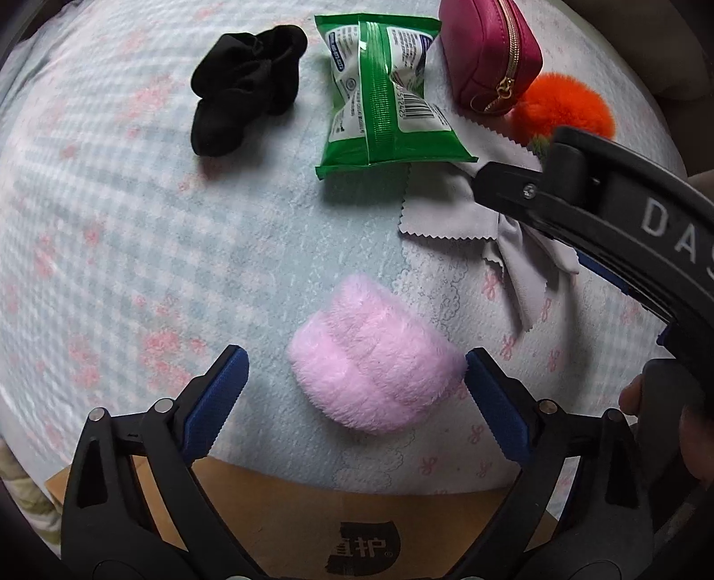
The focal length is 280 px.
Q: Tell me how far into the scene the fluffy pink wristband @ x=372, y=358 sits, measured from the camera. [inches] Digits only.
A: 4
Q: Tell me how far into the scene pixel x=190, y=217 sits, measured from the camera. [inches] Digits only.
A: 5
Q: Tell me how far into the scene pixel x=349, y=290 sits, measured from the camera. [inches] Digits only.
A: 4
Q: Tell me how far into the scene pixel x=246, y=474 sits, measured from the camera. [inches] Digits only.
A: 5
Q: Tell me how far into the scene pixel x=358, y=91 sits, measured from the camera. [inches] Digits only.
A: 4
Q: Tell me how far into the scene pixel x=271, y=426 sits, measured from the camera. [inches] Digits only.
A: 5
